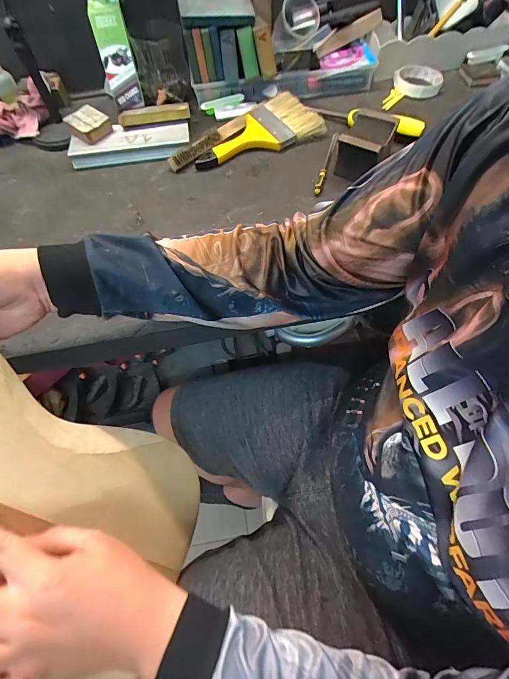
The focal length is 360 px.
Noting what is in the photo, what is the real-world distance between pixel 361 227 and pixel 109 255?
237 mm

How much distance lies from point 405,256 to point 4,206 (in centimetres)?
58.3

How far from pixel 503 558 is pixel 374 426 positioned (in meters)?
0.163

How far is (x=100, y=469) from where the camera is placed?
15.47 inches

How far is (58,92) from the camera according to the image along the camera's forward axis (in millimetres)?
648

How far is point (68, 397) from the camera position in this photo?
0.772 metres

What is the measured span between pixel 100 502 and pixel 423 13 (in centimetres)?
100.5

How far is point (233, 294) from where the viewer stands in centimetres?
37.8

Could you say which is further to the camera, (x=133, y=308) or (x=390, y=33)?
(x=390, y=33)

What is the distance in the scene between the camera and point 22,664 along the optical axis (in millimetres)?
256

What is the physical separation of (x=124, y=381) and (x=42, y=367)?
0.320 meters

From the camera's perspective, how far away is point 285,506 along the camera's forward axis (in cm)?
50.6

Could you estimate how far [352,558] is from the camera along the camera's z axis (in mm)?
388

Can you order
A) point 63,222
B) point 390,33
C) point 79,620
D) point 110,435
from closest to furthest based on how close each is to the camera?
point 79,620 < point 110,435 < point 63,222 < point 390,33

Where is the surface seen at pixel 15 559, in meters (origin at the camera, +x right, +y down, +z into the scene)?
(-0.185, 0.171, 0.277)

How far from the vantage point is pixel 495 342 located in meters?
0.248

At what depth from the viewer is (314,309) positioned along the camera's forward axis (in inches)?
15.45

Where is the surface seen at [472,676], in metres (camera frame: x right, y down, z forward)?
(0.170, 0.263, 0.280)

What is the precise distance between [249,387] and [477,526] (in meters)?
0.375

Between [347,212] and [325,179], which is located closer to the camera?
[347,212]

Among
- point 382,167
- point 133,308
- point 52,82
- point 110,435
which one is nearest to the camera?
point 382,167

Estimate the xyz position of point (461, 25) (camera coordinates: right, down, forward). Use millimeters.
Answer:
(386, -585, 665)

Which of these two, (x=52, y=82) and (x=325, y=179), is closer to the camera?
(x=325, y=179)
